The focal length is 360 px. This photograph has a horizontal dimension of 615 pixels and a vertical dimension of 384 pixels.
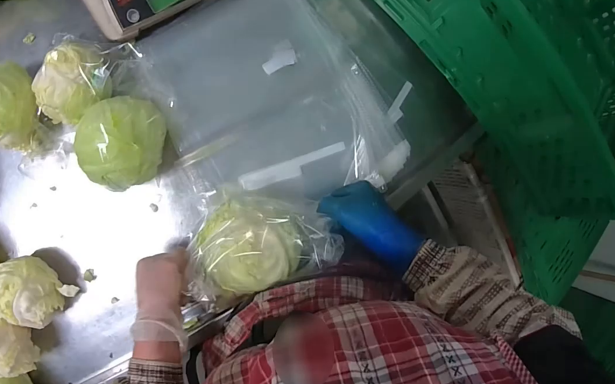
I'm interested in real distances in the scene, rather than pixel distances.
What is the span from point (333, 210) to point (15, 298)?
1.427ft

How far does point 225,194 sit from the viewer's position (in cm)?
48.6

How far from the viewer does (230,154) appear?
48.6 cm

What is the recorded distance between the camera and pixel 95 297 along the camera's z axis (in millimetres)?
465

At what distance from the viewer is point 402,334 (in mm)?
237

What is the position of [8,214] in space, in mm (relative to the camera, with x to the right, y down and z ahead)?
(-466, 47, 419)

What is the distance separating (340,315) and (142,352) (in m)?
0.22

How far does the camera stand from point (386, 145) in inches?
20.82

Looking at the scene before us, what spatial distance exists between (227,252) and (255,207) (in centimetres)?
6.6

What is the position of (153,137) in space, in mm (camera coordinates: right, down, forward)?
(-183, -65, 397)

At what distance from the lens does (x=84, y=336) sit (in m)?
0.46

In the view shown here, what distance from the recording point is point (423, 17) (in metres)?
0.45

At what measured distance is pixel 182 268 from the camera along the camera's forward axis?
1.318 ft

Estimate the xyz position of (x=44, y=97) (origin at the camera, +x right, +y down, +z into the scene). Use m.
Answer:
(-0.309, -0.111, 0.330)

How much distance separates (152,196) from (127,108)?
0.14 m

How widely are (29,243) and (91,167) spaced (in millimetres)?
228

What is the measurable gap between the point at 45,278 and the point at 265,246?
317 mm

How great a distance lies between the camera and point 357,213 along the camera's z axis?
0.41 meters
